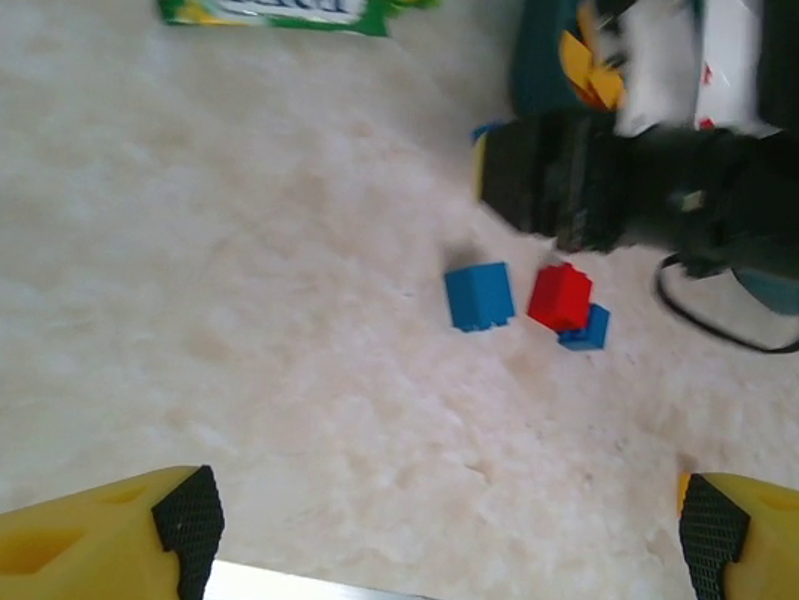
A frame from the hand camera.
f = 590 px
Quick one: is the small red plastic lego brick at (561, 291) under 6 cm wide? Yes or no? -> Yes.
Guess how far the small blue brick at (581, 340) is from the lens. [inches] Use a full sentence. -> The small blue brick at (581, 340) is at a depth of 17.4 in.
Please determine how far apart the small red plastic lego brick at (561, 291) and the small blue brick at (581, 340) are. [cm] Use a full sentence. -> A straight line from the small red plastic lego brick at (561, 291) to the small blue brick at (581, 340) would be 4.4 cm long.
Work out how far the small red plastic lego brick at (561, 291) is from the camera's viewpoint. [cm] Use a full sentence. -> From the lens, the small red plastic lego brick at (561, 291) is about 42.6 cm away.
